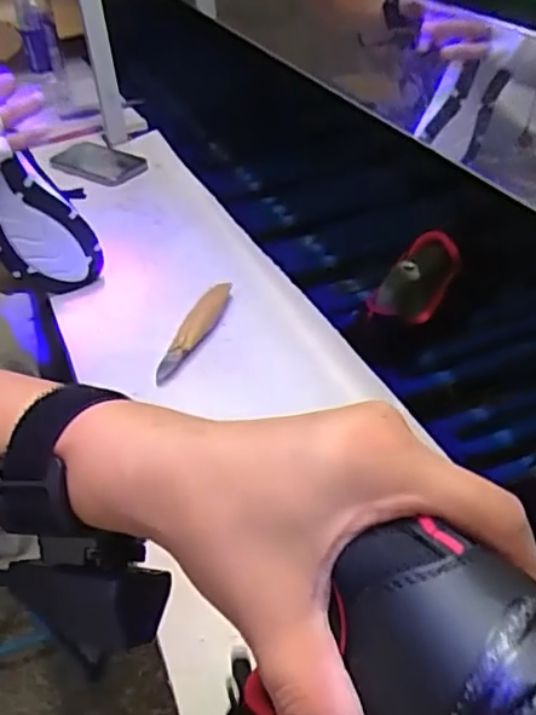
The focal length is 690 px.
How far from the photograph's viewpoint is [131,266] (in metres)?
0.871

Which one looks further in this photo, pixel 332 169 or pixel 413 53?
pixel 332 169

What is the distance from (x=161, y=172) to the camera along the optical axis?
1078mm

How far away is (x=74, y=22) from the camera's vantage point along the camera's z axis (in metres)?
1.664

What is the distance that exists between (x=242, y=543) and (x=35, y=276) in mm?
651

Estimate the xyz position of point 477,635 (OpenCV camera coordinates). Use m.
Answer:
(0.055, 0.073, 0.179)

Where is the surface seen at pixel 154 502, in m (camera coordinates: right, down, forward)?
(-0.040, 0.051, 0.234)

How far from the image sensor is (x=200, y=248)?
0.890 m

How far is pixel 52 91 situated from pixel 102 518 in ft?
4.042

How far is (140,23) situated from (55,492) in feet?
4.239

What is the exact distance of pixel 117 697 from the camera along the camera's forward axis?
3.921 ft

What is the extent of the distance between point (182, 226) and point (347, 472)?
764 millimetres

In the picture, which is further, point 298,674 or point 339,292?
point 339,292

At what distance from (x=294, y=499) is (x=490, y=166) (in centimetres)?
87.6

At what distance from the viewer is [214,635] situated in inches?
17.73

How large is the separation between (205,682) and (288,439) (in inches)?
11.17

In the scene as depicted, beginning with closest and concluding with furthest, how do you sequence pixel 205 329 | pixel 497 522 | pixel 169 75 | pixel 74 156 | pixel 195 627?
pixel 497 522 < pixel 195 627 < pixel 205 329 < pixel 74 156 < pixel 169 75

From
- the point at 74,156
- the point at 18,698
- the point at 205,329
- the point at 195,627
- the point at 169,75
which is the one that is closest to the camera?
the point at 195,627

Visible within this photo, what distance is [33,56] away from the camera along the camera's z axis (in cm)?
126.2

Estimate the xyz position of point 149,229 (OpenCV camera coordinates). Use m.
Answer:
(-0.158, -0.166, 0.930)

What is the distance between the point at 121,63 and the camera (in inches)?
61.44

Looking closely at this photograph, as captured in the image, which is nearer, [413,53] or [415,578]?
[415,578]

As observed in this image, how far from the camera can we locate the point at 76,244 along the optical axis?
78.8cm
